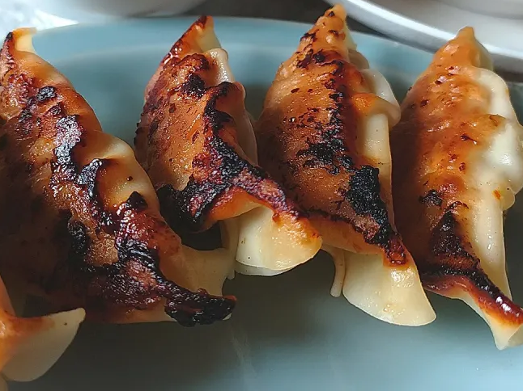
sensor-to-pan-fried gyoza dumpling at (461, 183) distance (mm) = 255
